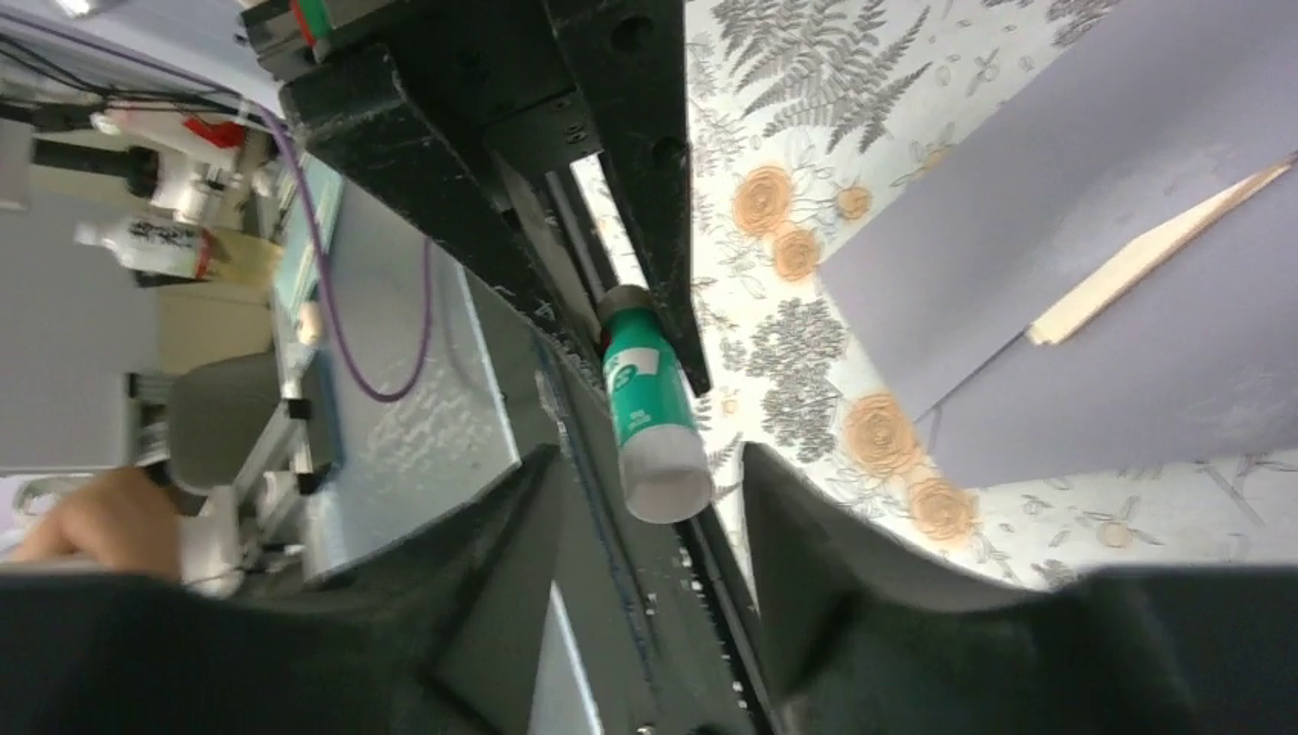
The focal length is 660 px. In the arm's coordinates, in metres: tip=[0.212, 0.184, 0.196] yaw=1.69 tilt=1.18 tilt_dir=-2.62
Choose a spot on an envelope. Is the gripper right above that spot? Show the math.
Envelope: pixel (1156, 115)
Spot straight below the gripper: (651, 456)
Gap right in the picture ≈ 0.080 m
Gap up in the picture ≈ 0.126 m
Picture right, in the arm's axes = (cos(yaw), sin(yaw)) = (cos(1.69), sin(1.69)) = (-0.119, 0.993)
Picture up, in the arm's axes = (-sin(yaw), cos(yaw)) = (-0.993, -0.119)
Move = gap right × picture right + gap up × picture up = 0.080 × (-0.119, 0.993) + 0.126 × (-0.993, -0.119) = (-0.135, 0.064) m
New position = tip + move = (0.212, 0.184) + (-0.135, 0.064) = (0.077, 0.248) m
Length of the move = √((-0.135)² + 0.064²) = 0.149 m
Lined up (within 0.02 m)? 0.149 ≥ 0.02, so no
